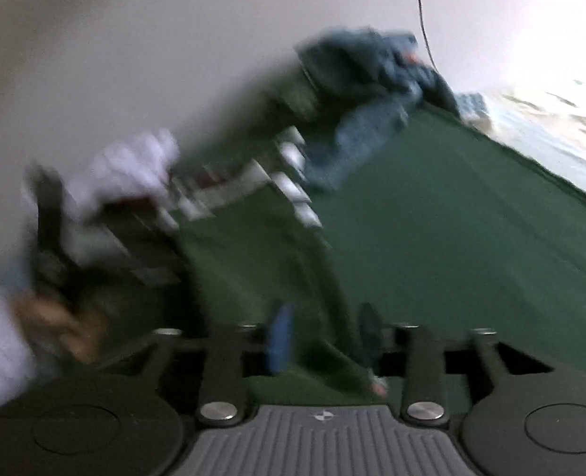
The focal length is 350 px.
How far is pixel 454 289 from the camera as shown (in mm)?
253

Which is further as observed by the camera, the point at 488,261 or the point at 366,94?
the point at 366,94

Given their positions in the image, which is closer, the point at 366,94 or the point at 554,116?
the point at 366,94

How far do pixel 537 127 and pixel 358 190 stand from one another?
0.502 m

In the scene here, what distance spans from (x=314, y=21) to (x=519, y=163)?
20.91 inches

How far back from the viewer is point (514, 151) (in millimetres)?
355

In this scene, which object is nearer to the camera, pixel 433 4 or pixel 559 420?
pixel 559 420

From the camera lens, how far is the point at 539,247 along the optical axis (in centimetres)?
24.5

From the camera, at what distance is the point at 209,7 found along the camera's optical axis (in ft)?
1.954

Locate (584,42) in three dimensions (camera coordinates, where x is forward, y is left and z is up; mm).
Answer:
(697, -919, 620)

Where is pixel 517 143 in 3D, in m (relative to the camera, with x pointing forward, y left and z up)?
(0.564, -0.433, 0.180)

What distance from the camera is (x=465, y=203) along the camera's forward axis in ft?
1.057

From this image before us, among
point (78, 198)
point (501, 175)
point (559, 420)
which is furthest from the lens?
point (78, 198)

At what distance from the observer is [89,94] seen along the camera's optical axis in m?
0.643

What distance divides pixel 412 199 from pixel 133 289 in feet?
0.938

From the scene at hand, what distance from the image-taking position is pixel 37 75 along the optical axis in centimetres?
58.3

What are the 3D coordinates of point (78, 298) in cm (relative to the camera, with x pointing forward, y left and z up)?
(25.0, 17.9, -5.1)

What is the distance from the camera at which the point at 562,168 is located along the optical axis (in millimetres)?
470

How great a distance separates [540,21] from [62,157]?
4.320 ft

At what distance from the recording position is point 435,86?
497 millimetres

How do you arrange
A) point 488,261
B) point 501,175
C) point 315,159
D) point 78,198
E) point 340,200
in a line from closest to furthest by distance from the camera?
point 488,261 → point 501,175 → point 340,200 → point 315,159 → point 78,198

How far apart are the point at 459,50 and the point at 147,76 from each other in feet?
2.408

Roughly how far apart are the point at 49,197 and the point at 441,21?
0.840m
